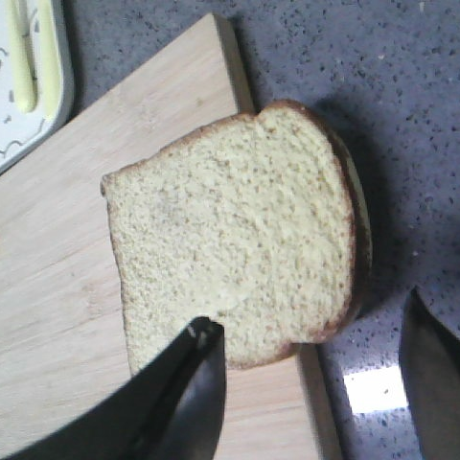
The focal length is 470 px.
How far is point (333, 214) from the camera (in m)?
0.184
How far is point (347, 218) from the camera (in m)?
0.181
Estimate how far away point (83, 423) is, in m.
0.071
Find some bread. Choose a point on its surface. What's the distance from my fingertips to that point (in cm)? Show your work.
Where the fingertips would meet: at (311, 348), depth ≈ 11.7 cm
Bread: at (240, 225), depth ≈ 20.8 cm
Forward = object depth - fingertip depth = 20.8 - 11.7 = 9.1 cm
Right of the fingertips ≈ -2.9 cm
Down from the fingertips ≈ -2.9 cm
Total distance = √(forward² + right² + down²) = √(9.1² + (-2.9)² + (-2.9)²) = 10.0 cm
